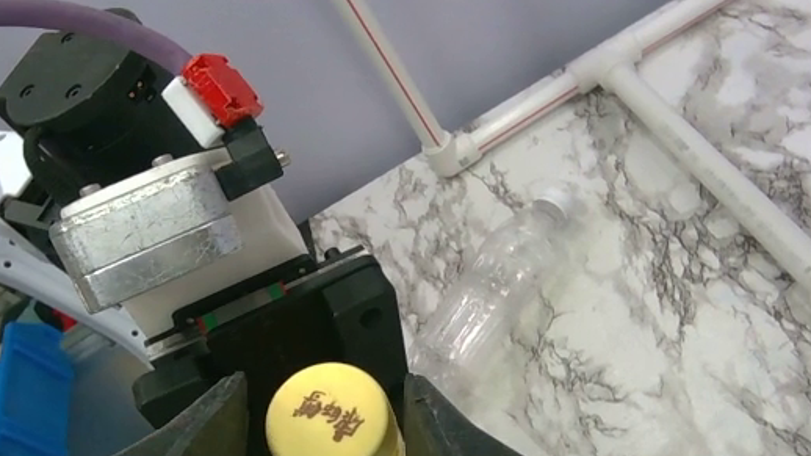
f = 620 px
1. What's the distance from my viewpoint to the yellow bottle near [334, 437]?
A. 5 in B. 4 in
A.
